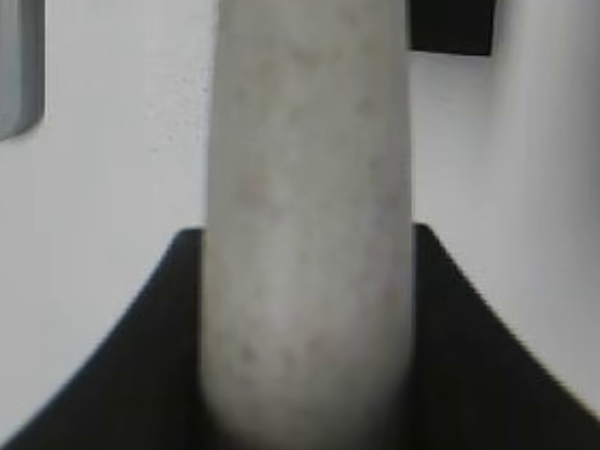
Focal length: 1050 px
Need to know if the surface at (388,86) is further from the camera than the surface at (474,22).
no

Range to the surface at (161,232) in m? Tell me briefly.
Approximately 0.331 meters.

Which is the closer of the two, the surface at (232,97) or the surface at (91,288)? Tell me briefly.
Closer: the surface at (232,97)

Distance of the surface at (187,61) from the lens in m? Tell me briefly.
0.312 meters from the camera.

